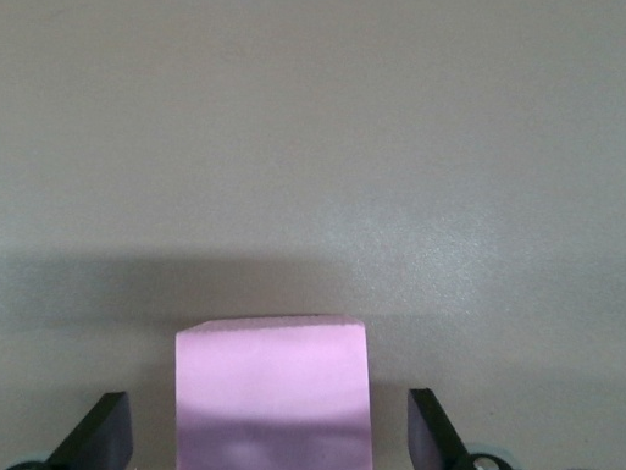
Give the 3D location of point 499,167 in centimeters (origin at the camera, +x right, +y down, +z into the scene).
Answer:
(8.2, -3.0, 21.0)

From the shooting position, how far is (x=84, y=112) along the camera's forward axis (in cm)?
20.7

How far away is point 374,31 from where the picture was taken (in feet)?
0.70

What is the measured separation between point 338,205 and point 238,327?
77 mm

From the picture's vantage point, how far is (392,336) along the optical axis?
0.20 meters

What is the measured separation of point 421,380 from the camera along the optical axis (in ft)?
0.66

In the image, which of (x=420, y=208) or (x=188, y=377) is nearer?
(x=188, y=377)

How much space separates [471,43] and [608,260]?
11.4 centimetres

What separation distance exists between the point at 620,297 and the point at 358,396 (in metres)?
0.14

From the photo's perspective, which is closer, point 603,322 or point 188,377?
point 188,377

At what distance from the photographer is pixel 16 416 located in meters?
0.20

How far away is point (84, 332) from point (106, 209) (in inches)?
2.12

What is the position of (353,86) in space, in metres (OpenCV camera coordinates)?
(0.018, -0.067, 0.211)

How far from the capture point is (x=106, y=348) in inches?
7.86

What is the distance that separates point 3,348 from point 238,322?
10.7cm

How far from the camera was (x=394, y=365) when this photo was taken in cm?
20.2

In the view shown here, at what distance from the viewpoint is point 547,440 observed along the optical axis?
0.661 feet

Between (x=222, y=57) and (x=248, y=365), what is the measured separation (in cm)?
13.9

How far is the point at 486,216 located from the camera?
0.682 ft

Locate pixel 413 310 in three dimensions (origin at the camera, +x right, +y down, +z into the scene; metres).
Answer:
(0.043, 0.032, 0.204)
